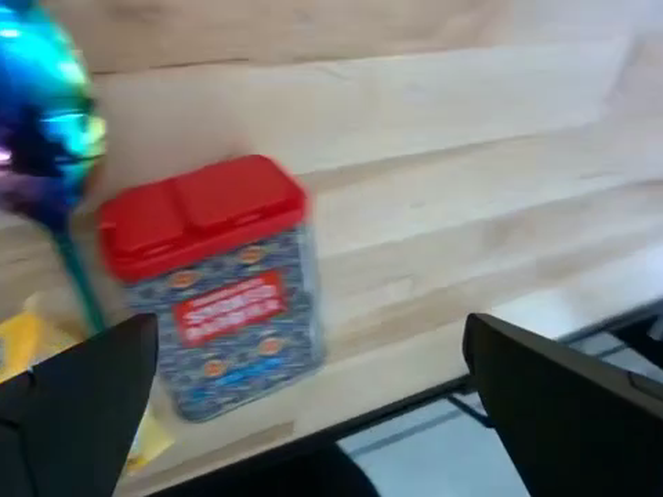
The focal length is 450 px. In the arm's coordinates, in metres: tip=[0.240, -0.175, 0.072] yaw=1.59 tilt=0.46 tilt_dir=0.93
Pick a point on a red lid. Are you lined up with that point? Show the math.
Red lid: at (205, 213)
Spot straight below the gripper: (261, 245)
Gap right in the image ~ -0.015 m
Gap up in the image ~ 0.010 m
Image right, in the arm's axes = (cos(yaw), sin(yaw)) = (cos(1.59), sin(1.59)) = (-0.019, 1.000)
Image up, in the arm's axes = (-sin(yaw), cos(yaw)) = (-1.000, -0.019)
Move = gap right * image right + gap up * image up = -0.015 * (-0.019, 1.000) + 0.010 * (-1.000, -0.019) = (-0.010, -0.015) m
Goal = tip + move = (0.240, -0.175) + (-0.010, -0.015) = (0.230, -0.190) m
Length of the move = sqrt((-0.010)**2 + (-0.015)**2) = 0.018 m
Lined up (within 0.02 m)? 0.018 < 0.02, so yes
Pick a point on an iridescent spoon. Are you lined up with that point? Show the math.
Iridescent spoon: at (15, 118)
Spot straight below the gripper: (261, 245)
Gap right in the image ~ -0.059 m
Gap up in the image ~ 0.039 m
Image right, in the arm's axes = (cos(yaw), sin(yaw)) = (cos(1.59), sin(1.59)) = (-0.019, 1.000)
Image up, in the arm's axes = (-sin(yaw), cos(yaw)) = (-1.000, -0.019)
Move = gap right * image right + gap up * image up = -0.059 * (-0.019, 1.000) + 0.039 * (-1.000, -0.019) = (-0.038, -0.060) m
Goal = tip + move = (0.240, -0.175) + (-0.038, -0.060) = (0.202, -0.235) m
Length of the move = sqrt((-0.038)**2 + (-0.060)**2) = 0.071 m
Lined up (within 0.02 m)? 0.071 >= 0.02, so no
